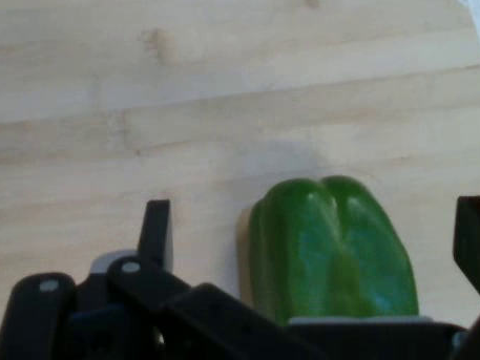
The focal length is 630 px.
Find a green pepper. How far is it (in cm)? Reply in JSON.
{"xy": [333, 251], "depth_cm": 27.6}
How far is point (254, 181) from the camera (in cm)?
34.4
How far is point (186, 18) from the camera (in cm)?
37.7
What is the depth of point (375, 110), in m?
0.36
